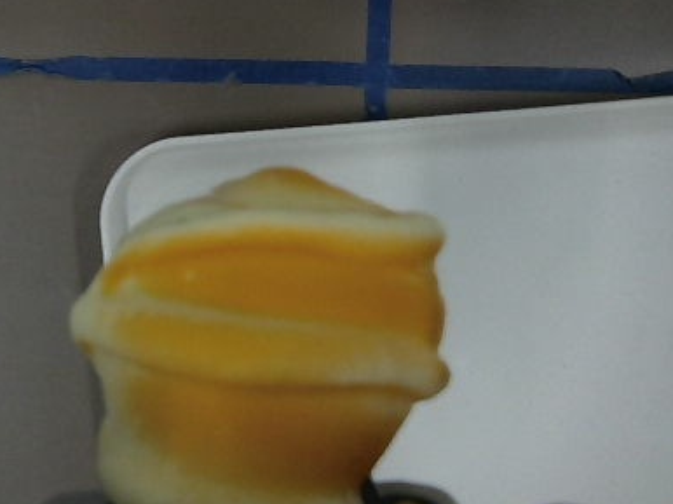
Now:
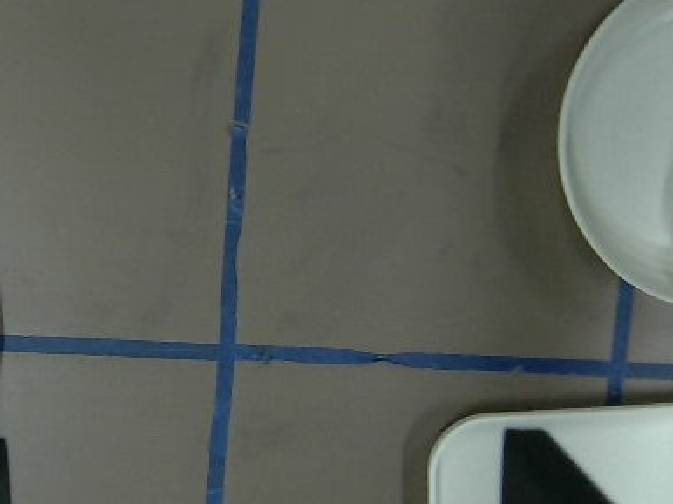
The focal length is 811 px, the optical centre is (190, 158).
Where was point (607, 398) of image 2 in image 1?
[364, 115]
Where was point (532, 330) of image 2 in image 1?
[247, 19]
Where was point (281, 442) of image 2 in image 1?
out of view
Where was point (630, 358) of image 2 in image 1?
[393, 58]
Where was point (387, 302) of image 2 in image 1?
out of view
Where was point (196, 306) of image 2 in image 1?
out of view
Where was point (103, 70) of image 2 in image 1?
out of view
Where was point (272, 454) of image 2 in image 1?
out of view
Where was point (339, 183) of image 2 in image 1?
out of view
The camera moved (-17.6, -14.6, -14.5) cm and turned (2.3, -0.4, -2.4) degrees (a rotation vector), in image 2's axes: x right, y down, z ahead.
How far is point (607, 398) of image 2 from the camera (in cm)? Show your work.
Match in image 1: (364, 115)
Lens distortion: small
Corrected for the turn = (364, 115) rotated by (-2.3, 0.4, 2.4) degrees = (371, 155)
Disparity in y = 155 - 398 = -243 px
Pixels from centre = 155 - 158 = -3 px
Depth = (focal length · move down - pixels from centre · move ahead) / disparity = (811 · (-14.6) - (-3) · (-14.5)) / (-243) = (-11840.6 - 43.5) / (-243) = -11884.1 / (-243) = 48.9 cm
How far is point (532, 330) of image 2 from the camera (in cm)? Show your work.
Match in image 1: (247, 19)
Lens distortion: small
Corrected for the turn = (247, 19) rotated by (-2.3, 0.4, 2.4) degrees = (257, 55)
Disparity in x = 257 - 532 = -275 px
Pixels from centre = 257 - 190 = 67 px
Depth = (focal length · move right - pixels from centre · move ahead) / disparity = (811 · (-17.6) - 67 · (-14.5)) / (-275) = (-14273.6 - (-971.5)) / (-275) = -13302.1 / (-275) = 48.4 cm
